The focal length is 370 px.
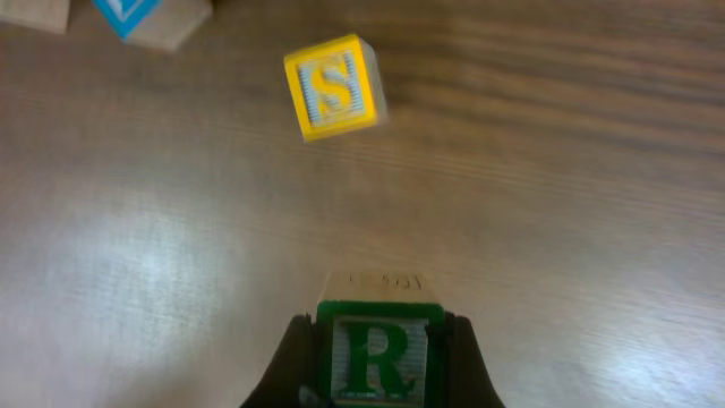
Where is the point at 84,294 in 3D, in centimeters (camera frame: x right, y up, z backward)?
(-17.3, -5.7, -22.9)

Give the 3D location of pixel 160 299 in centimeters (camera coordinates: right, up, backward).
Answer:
(-11.8, -5.8, -21.7)

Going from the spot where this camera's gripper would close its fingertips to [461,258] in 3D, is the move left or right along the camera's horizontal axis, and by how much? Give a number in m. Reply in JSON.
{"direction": "right", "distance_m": 0.048}

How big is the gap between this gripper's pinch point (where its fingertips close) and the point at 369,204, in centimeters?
8.7

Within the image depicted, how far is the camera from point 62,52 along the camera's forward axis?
7.47 inches

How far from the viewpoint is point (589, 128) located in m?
0.147

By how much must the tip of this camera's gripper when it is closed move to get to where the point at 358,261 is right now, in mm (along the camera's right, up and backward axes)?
(0, 6, -88)

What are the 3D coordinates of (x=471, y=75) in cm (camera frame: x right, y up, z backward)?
(4.7, 5.3, -15.2)

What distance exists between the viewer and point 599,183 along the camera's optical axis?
151 millimetres

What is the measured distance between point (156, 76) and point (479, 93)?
0.509 feet

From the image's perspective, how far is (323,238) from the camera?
184mm

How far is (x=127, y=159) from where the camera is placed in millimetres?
198

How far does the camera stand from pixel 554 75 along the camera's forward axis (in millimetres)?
145

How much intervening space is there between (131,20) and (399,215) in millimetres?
138

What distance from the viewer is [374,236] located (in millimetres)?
178

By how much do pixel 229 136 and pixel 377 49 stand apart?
0.272 ft

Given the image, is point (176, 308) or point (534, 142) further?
point (176, 308)

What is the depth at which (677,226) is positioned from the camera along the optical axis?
14.9 cm

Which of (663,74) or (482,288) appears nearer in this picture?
(663,74)

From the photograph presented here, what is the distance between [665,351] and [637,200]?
0.237 feet

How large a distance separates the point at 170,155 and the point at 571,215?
0.641 feet

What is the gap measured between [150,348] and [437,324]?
217mm

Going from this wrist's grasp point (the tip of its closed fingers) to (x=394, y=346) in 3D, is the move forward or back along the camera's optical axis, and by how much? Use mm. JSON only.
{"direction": "back", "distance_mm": 20}

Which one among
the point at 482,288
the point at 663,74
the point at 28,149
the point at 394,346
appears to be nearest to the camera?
the point at 394,346

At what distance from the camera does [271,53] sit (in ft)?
0.548

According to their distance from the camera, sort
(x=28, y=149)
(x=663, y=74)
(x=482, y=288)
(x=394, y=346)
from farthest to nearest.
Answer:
(x=28, y=149) → (x=482, y=288) → (x=663, y=74) → (x=394, y=346)

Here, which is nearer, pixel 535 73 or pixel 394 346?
pixel 394 346
